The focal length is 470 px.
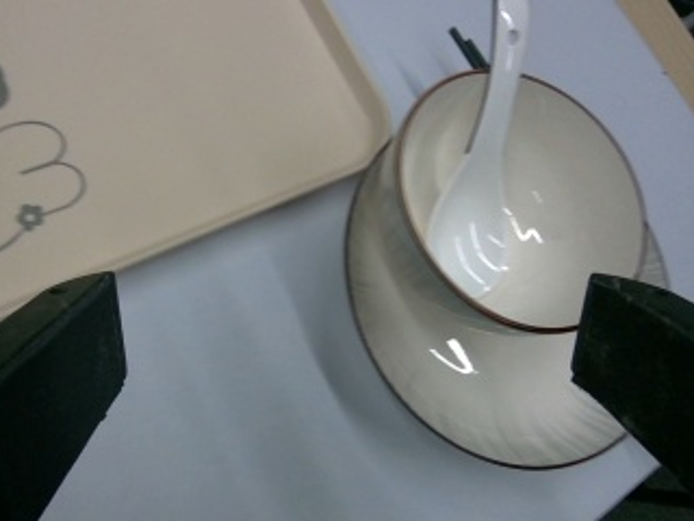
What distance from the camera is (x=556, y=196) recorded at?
243 millimetres

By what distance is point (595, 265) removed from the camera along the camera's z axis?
0.222 meters

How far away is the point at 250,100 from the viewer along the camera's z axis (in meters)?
0.249

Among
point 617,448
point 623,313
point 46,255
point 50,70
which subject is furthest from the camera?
point 617,448

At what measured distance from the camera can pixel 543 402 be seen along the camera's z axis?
248 millimetres

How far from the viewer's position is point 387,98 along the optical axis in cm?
27.9

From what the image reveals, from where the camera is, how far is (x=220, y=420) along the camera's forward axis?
0.206 m

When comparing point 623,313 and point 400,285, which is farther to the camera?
point 400,285

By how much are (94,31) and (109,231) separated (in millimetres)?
109

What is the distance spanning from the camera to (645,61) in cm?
36.2

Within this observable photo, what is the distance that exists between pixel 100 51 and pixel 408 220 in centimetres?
18.2

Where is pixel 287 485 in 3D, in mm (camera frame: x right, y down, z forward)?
(-27, 100, 208)

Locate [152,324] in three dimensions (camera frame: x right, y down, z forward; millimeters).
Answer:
(-88, 29, 206)

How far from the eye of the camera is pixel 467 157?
21.9 cm

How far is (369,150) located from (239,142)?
71 mm

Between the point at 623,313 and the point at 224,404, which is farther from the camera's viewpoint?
the point at 224,404

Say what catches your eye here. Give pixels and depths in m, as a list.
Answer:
- bowl [554, 215]: 0.244 m
- tray [120, 131]: 0.222 m

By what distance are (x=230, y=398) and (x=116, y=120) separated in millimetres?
146
